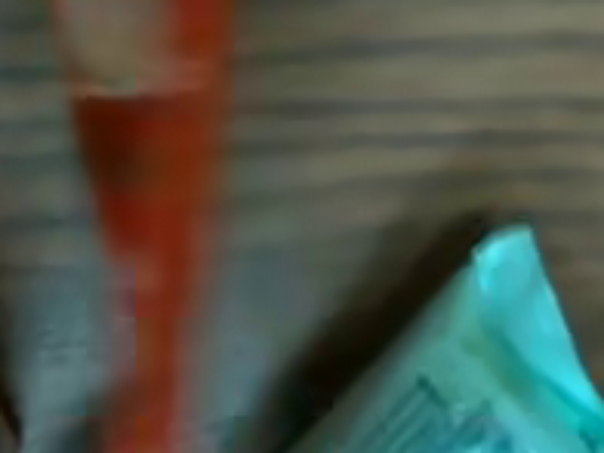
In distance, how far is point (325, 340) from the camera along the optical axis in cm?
16.2

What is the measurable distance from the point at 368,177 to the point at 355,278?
1.7 centimetres

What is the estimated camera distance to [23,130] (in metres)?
0.142

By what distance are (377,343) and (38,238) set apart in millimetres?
56

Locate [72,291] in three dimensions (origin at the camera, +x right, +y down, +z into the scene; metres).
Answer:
(-0.035, 0.010, 0.152)

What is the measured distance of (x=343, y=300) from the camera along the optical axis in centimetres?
16.0

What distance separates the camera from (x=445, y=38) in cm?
14.5

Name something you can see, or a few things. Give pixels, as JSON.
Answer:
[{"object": "red stick sachet", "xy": [118, 189]}]

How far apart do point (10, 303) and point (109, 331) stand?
15 millimetres

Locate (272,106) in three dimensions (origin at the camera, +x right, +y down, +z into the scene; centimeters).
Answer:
(-0.4, -1.7, 14.6)

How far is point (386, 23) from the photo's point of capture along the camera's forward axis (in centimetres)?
14.3

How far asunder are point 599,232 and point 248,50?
6.4 centimetres

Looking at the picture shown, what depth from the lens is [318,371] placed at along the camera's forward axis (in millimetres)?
164

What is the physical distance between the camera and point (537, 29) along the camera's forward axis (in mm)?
147

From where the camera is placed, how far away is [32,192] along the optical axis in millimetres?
146
